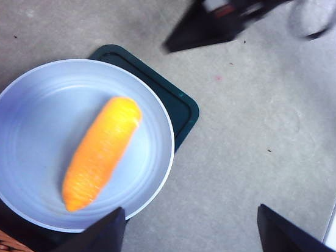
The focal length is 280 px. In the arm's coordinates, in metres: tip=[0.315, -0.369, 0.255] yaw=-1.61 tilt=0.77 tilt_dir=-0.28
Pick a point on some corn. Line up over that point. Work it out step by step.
Corn: at (103, 153)
Spot straight below the gripper: (149, 243)
Error right in the image ≈ -0.061 m
Error up in the image ≈ 0.091 m
Image right, in the arm's axes = (cos(yaw), sin(yaw)) = (cos(-1.61), sin(-1.61)) = (-0.039, -0.999)
Image up, in the arm's axes = (-sin(yaw), cos(yaw)) = (0.999, -0.039)
Move = error right × image right + error up × image up = -0.061 × (-0.039, -0.999) + 0.091 × (0.999, -0.039) = (0.093, 0.057) m
Target = tip + move = (0.315, -0.369) + (0.093, 0.057) = (0.408, -0.312) m
Distance to move = √(0.093² + 0.057²) = 0.109 m
Lined up already (within 0.02 m)? 0.109 ≥ 0.02, so no
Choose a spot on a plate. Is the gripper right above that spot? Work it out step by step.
Plate: at (35, 110)
Spot straight below the gripper: (149, 243)
Error right in the image ≈ -0.145 m
Error up in the image ≈ 0.146 m
Image right, in the arm's axes = (cos(yaw), sin(yaw)) = (cos(-1.61), sin(-1.61)) = (-0.039, -0.999)
Image up, in the arm's axes = (-sin(yaw), cos(yaw)) = (0.999, -0.039)
Move = error right × image right + error up × image up = -0.145 × (-0.039, -0.999) + 0.146 × (0.999, -0.039) = (0.152, 0.139) m
Target = tip + move = (0.315, -0.369) + (0.152, 0.139) = (0.467, -0.230) m
Distance to move = √(0.152² + 0.139²) = 0.206 m
Lined up (within 0.02 m)? 0.206 ≥ 0.02, so no
